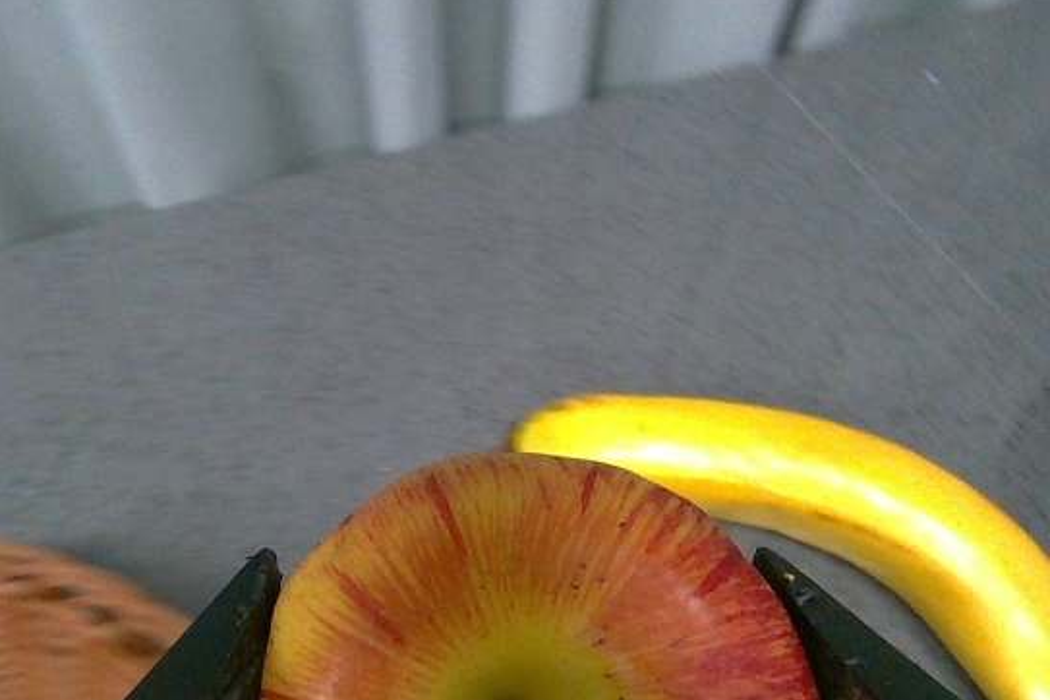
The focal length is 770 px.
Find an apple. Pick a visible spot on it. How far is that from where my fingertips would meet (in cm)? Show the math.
Where the fingertips would meet: at (498, 565), depth ≈ 10.2 cm
Apple: at (532, 656), depth ≈ 7.6 cm
Ahead = object depth − fingertip depth = 7.6 − 10.2 = -2.6 cm
Right of the fingertips ≈ 0.1 cm
Down from the fingertips ≈ 0.4 cm
Distance = √(ahead² + right² + down²) = √((-2.6)² + 0.1² + 0.4²) = 2.6 cm
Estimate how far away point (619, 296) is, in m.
0.333
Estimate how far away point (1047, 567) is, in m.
0.224
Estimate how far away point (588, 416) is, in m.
0.259
